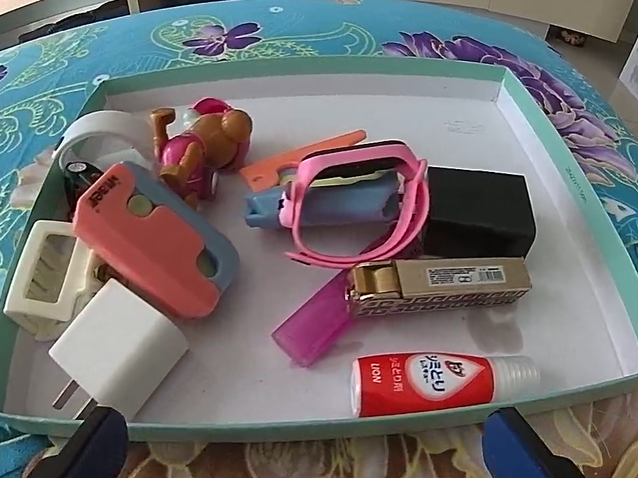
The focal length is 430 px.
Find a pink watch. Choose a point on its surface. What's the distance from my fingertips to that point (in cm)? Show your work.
Where the fingertips would meet: at (305, 407), depth ≈ 12.9 cm
Pink watch: at (364, 159), depth ≈ 16.4 cm
Forward = object depth − fingertip depth = 16.4 − 12.9 = 3.5 cm
Right of the fingertips ≈ 2.4 cm
Down from the fingertips ≈ -8.8 cm
Distance = √(forward² + right² + down²) = √(3.5² + 2.4² + (-8.8)²) = 9.8 cm
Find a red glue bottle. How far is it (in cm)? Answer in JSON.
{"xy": [422, 381], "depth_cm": 14.6}
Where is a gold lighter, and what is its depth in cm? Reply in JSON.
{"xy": [395, 286], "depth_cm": 15.8}
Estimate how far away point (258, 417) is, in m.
0.161
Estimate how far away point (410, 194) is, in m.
0.173
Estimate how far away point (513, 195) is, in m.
0.181
